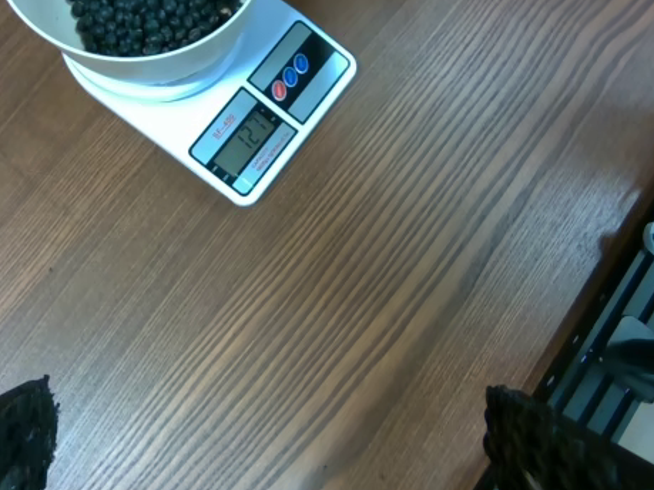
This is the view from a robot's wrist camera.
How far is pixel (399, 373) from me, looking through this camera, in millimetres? roughly 350 millimetres
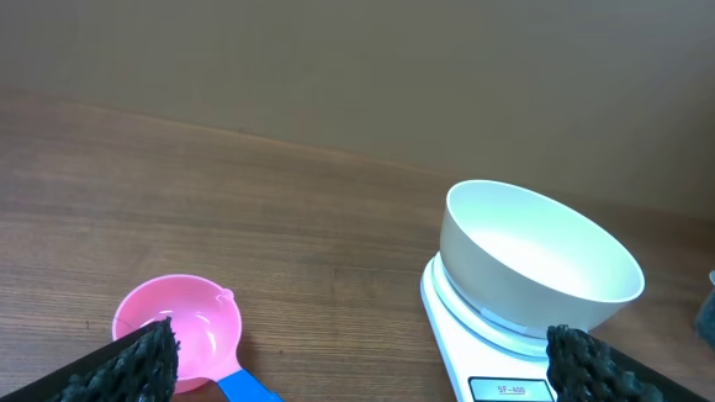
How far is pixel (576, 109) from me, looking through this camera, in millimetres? roughly 629 millimetres
